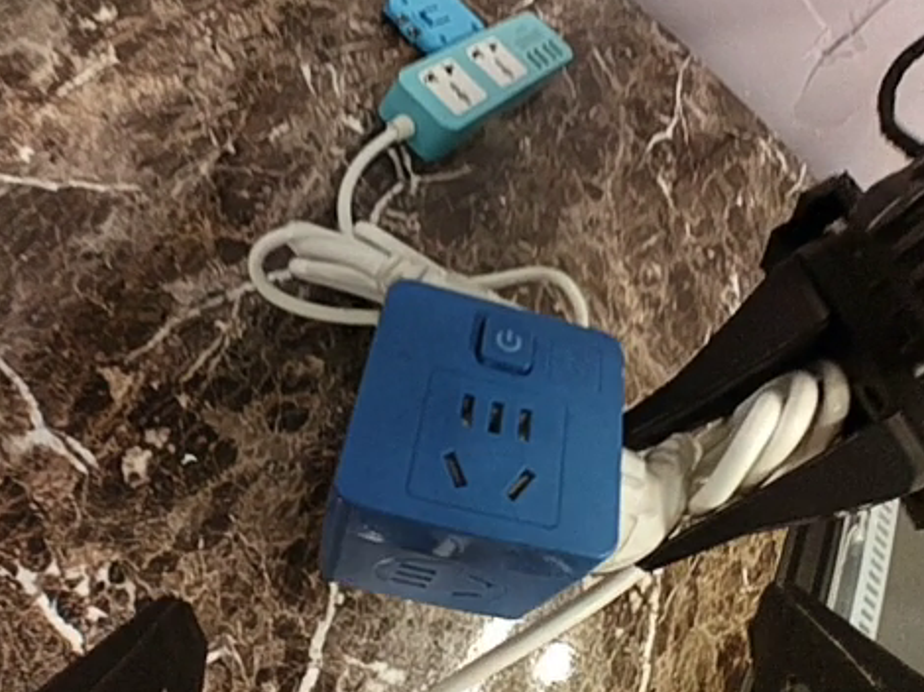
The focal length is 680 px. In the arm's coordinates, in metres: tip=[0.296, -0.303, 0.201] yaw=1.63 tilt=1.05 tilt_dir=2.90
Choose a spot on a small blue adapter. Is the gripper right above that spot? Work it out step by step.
Small blue adapter: at (472, 504)
Where the gripper would land: (260, 643)
Offset right in the picture ~ 0.009 m
Offset up in the picture ~ 0.028 m
Picture right, in the arm's axes = (cos(yaw), sin(yaw)) = (cos(1.63), sin(1.63)) = (-0.059, 0.998)
Picture up, in the arm's axes = (-sin(yaw), cos(yaw)) = (-0.998, -0.059)
Move = offset right * picture right + offset up * picture up = 0.009 * (-0.059, 0.998) + 0.028 * (-0.998, -0.059) = (-0.028, 0.007) m
Target = tip + move = (0.296, -0.303) + (-0.028, 0.007) = (0.268, -0.296) m
Distance to move = sqrt((-0.028)**2 + 0.007**2) = 0.029 m
Lined up (within 0.02 m)? 0.029 >= 0.02, so no
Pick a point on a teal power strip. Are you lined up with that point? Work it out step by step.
Teal power strip: at (472, 81)
Where the gripper would land: (260, 643)
Offset right in the picture ~ 0.076 m
Offset up in the picture ~ 0.307 m
Picture right, in the arm's axes = (cos(yaw), sin(yaw)) = (cos(1.63), sin(1.63)) = (-0.059, 0.998)
Picture up, in the arm's axes = (-sin(yaw), cos(yaw)) = (-0.998, -0.059)
Move = offset right * picture right + offset up * picture up = 0.076 * (-0.059, 0.998) + 0.307 * (-0.998, -0.059) = (-0.311, 0.058) m
Target = tip + move = (0.296, -0.303) + (-0.311, 0.058) = (-0.015, -0.245) m
Distance to move = sqrt((-0.311)**2 + 0.058**2) = 0.316 m
Lined up (within 0.02 m)? 0.316 >= 0.02, so no
